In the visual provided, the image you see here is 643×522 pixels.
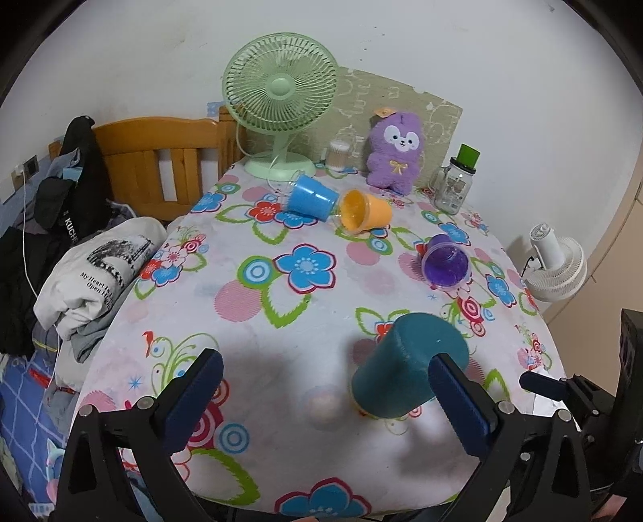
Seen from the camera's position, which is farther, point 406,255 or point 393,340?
point 406,255

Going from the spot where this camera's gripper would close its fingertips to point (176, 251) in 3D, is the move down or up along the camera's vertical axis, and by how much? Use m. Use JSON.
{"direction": "up", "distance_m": 0.075}

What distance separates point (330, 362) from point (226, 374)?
10.4 centimetres

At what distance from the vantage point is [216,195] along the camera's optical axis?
42.6 cm

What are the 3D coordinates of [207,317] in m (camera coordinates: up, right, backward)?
(-0.041, -0.128, -0.247)

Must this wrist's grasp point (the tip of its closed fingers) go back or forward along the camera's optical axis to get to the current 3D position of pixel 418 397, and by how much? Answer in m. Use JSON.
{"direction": "forward", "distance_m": 0.022}

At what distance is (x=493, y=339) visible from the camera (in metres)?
0.30

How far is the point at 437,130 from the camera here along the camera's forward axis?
1.771ft

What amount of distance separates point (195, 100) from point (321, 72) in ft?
1.33

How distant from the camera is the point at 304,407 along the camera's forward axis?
0.20 meters

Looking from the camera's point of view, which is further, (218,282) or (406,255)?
(406,255)

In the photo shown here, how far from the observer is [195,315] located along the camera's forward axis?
0.25 meters

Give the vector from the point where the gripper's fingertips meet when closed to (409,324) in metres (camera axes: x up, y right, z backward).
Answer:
(0.005, 0.057, -0.025)

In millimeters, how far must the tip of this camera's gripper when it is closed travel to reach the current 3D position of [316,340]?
130

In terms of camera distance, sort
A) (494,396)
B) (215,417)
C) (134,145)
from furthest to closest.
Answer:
(134,145)
(494,396)
(215,417)

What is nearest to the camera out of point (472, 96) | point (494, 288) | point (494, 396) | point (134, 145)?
point (494, 396)

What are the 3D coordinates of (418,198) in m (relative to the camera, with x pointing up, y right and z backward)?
(0.213, 0.246, -0.590)

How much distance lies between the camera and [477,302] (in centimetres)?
34.6

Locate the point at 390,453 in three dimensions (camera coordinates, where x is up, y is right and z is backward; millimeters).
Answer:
(-161, 62, -181)

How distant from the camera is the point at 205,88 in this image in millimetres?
458

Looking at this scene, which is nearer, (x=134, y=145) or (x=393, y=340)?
(x=393, y=340)

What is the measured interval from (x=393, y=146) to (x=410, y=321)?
0.51 m

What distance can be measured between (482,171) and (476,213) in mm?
143

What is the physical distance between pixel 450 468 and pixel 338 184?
0.57m

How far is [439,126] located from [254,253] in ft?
1.97

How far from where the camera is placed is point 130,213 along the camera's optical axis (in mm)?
661

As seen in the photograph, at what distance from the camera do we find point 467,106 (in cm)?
46.9
